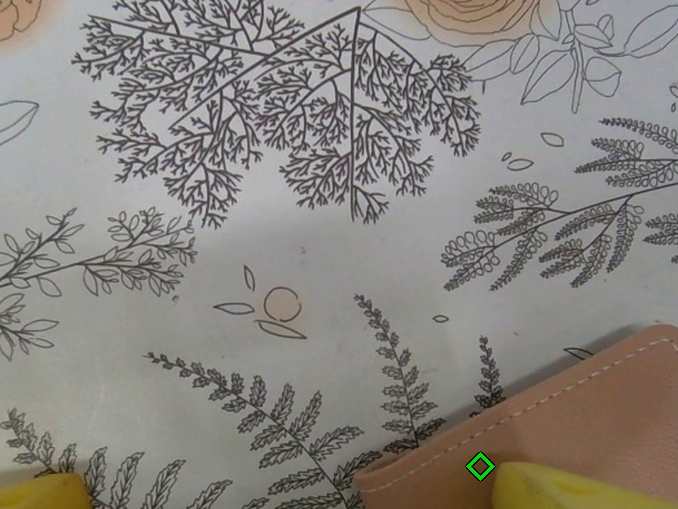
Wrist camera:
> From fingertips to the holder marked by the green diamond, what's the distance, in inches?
1.5
